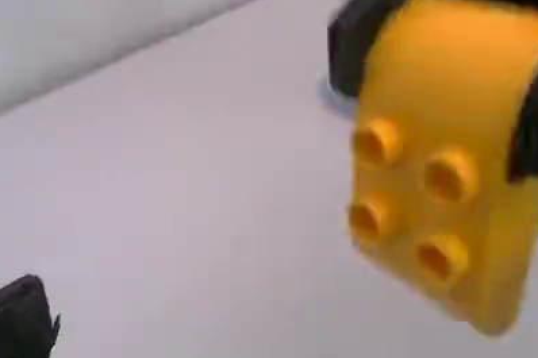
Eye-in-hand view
Question: tell me up or down in the wrist image to point at the curved yellow plastic block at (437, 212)
Answer in JSON.
Answer: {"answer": "up"}

Question: Which way to the curved yellow plastic block from the tool tip, left or right? Answer in JSON.
Answer: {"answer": "right"}

Question: Tell me the distance from the viewpoint to the curved yellow plastic block. Use centimeters. No need to be exact. Answer in JSON.
Answer: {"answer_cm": 9}

